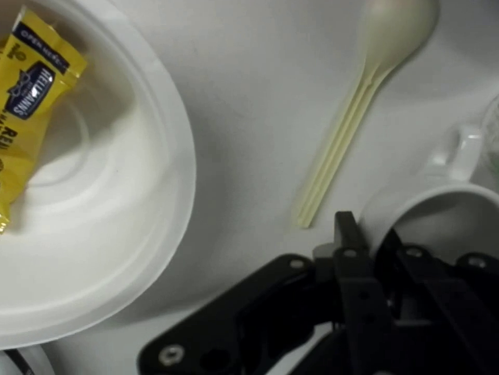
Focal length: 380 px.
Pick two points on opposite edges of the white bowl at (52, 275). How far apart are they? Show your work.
Physical size: about 13.0 cm
Opposite edges: (34, 343), (135, 30)
Size in the image = sqrt((135 - 34)^2 + (343 - 30)^2) = 329 px
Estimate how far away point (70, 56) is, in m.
0.15
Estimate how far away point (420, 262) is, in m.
0.12
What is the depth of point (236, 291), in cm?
10.8
